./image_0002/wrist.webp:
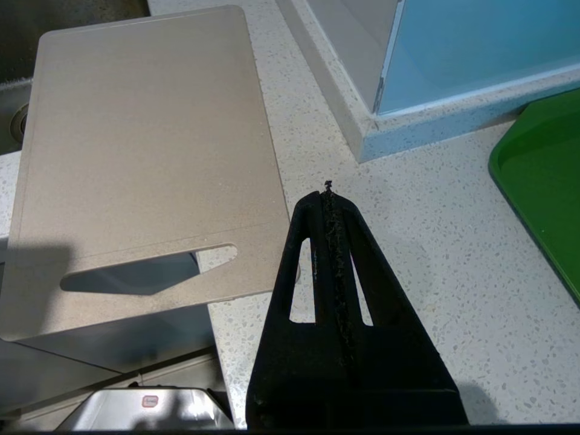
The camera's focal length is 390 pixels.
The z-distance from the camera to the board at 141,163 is 39 centimeters.
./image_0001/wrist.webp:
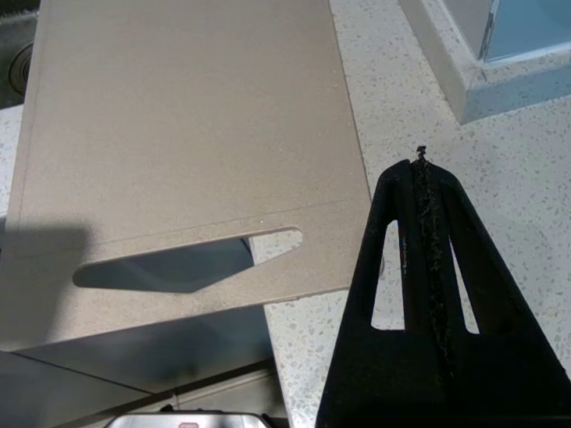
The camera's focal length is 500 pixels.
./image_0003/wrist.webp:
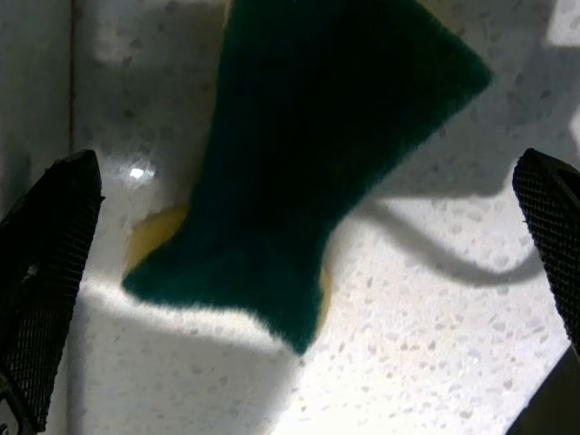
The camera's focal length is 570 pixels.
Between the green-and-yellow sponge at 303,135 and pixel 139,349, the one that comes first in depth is the green-and-yellow sponge at 303,135.
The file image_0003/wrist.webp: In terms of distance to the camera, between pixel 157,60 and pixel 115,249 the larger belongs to pixel 115,249.
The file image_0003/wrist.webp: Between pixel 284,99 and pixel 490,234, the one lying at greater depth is pixel 490,234.
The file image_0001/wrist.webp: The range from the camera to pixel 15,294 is 36 centimeters.
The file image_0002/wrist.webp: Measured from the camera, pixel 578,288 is 31 centimeters away.
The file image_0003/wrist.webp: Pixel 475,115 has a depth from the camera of 15 centimeters.
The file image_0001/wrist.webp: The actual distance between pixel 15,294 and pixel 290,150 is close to 20 centimeters.
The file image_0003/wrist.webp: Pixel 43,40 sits 13 centimeters from the camera.
